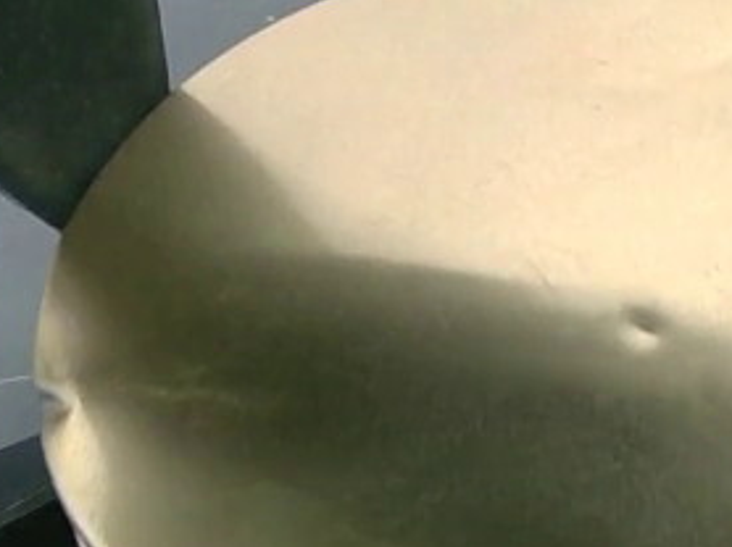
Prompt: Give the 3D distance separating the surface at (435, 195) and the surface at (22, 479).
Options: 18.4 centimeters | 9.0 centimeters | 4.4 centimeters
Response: 4.4 centimeters

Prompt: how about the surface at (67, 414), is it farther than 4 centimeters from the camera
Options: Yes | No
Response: Yes

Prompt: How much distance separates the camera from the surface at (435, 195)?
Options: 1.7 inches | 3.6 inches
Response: 3.6 inches

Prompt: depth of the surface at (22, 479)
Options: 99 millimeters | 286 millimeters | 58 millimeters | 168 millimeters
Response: 99 millimeters

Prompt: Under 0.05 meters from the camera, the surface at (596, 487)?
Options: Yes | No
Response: No

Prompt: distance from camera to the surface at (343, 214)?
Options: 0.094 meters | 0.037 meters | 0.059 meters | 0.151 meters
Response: 0.094 meters

